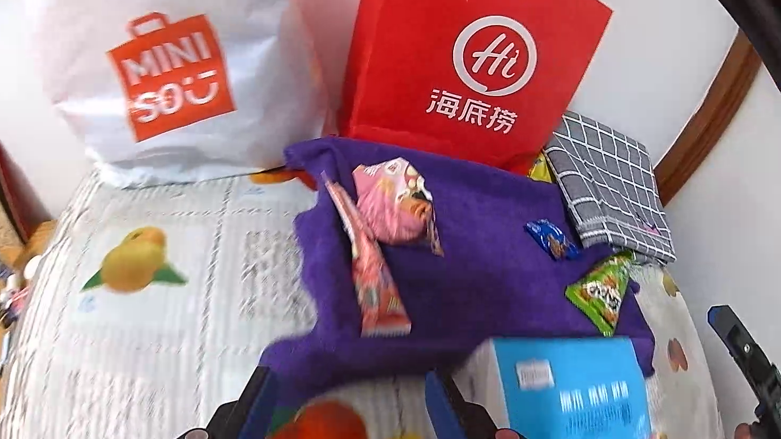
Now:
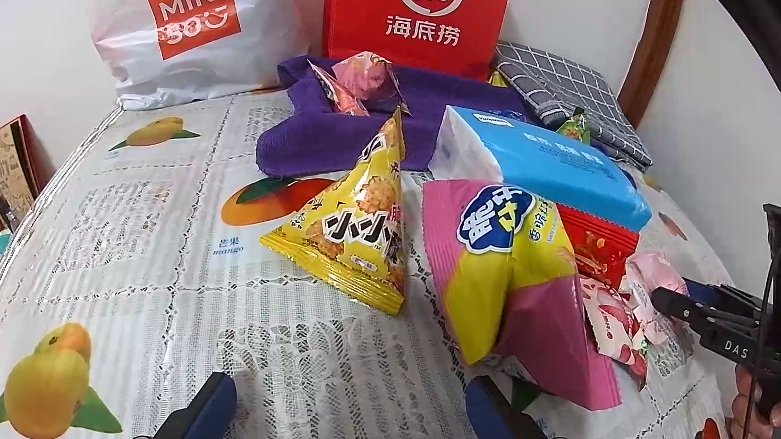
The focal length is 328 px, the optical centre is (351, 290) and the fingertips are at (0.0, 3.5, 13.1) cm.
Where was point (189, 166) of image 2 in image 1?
[179, 354]
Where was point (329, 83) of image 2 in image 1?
[349, 221]
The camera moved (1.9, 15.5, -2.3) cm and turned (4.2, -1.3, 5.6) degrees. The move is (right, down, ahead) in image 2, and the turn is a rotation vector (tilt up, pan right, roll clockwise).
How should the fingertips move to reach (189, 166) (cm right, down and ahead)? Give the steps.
Match in image 1: (179, 354)
Lens distortion: too large to triangulate
Depth by eye ≈ 20.5 cm
Right of the camera ≈ -11.7 cm
Down from the camera ≈ -9.0 cm
From the fingertips = (right, down, depth) - fingertips = (-11.7, -9.0, 20.5) - (0.0, 3.5, 13.1) = (-11.7, -12.5, 7.4) cm
Between the fingers? no
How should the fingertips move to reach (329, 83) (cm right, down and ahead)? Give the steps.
Match in image 1: (349, 221)
Lens distortion: too large to triangulate
Depth by eye ≈ 24.8 cm
Right of the camera ≈ -1.9 cm
Down from the camera ≈ -18.4 cm
From the fingertips = (right, down, depth) - fingertips = (-1.9, -18.4, 24.8) - (0.0, 3.5, 13.1) = (-1.9, -21.9, 11.7) cm
Between the fingers? no
